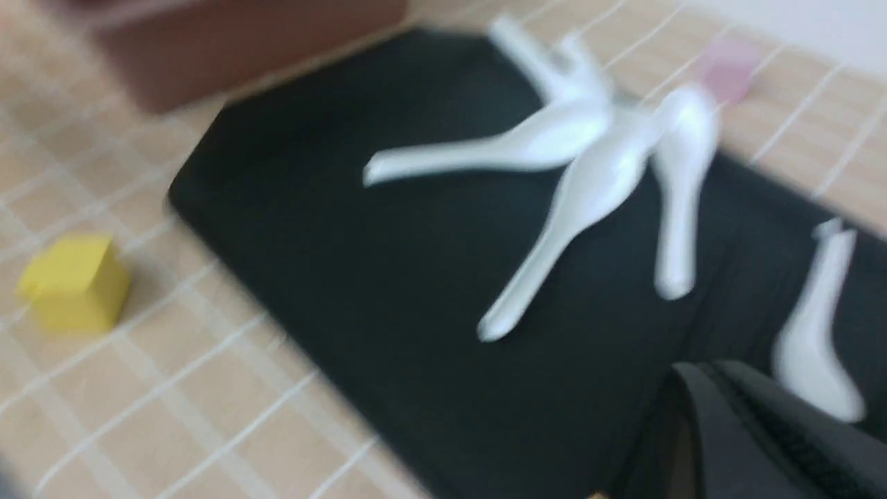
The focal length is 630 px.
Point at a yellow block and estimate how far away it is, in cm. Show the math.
Position in the image: (75, 283)
Edge pixels: (51, 246), (110, 329)
Span in pixels = sqrt((110 - 51)^2 + (329 - 246)^2) = 102 px
Real span: about 5.3 cm
Distance = focal length * real span / span in pixels = 630 * 5.3 / 102 = 32.7 cm
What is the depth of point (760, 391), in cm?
9.7
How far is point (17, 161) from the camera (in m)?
0.44
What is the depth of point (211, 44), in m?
0.44
